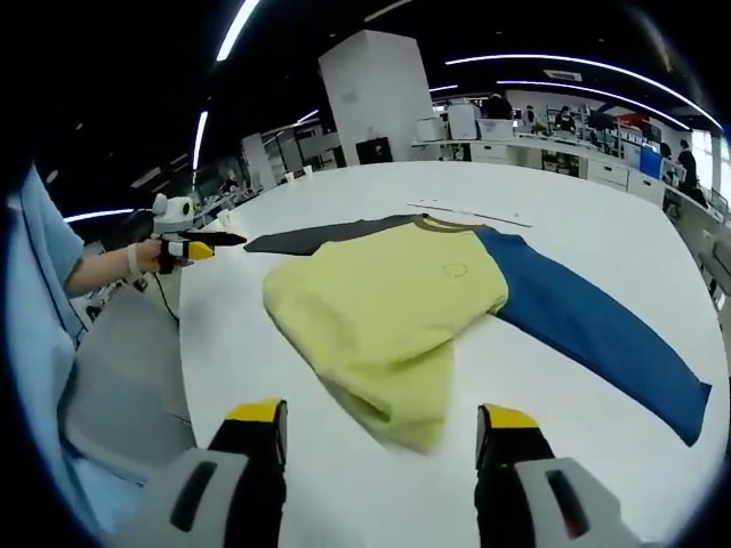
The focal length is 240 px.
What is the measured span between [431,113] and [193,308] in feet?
11.373

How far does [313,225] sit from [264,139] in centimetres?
564.8

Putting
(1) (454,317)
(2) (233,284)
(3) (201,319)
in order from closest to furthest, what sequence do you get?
(1) (454,317)
(3) (201,319)
(2) (233,284)

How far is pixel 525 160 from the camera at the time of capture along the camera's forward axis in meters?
2.044

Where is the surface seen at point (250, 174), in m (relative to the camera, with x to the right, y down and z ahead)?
(-2.906, -2.686, 4.465)

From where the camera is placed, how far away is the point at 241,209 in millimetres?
1275

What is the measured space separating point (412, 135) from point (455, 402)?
10.044 ft

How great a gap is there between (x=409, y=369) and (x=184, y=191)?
6.127 m

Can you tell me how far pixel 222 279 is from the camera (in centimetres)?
46.6

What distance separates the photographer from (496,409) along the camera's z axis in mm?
96

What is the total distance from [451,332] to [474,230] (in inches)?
8.99

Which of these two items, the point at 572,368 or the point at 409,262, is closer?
the point at 572,368

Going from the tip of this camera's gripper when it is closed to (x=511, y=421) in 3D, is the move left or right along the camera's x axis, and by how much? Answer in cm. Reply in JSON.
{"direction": "right", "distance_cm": 4.8}

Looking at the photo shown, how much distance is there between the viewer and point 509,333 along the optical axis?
0.205 m

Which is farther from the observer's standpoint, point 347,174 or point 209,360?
point 347,174

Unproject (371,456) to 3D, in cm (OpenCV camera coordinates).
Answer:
(-0.4, 12.1, 14.7)

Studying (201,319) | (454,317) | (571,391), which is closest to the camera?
(571,391)

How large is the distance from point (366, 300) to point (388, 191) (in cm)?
52.8

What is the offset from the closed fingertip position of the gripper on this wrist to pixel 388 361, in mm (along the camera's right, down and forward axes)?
(-2, 4, 71)

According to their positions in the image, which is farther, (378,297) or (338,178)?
(338,178)

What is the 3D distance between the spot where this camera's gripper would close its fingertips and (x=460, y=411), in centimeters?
7.2

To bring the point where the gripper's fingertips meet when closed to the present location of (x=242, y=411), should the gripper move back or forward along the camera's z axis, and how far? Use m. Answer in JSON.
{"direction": "back", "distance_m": 0.044}

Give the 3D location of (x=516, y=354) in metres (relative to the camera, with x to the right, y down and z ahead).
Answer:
(0.125, 0.057, 0.186)

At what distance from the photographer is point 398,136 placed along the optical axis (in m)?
2.407

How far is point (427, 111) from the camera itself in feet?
8.260

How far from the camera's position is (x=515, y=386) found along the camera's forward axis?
0.534ft

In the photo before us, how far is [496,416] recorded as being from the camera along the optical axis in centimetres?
9.0
